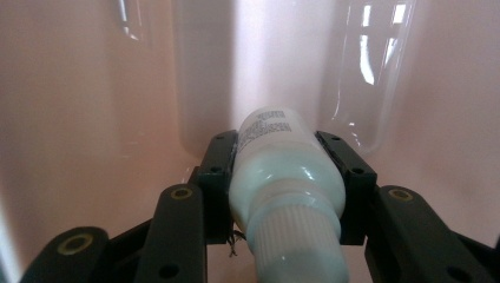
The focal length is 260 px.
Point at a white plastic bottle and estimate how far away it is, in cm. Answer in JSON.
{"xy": [287, 191], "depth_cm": 6.3}
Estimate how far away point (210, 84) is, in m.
0.166
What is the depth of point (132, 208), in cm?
19.8
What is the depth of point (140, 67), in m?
0.160
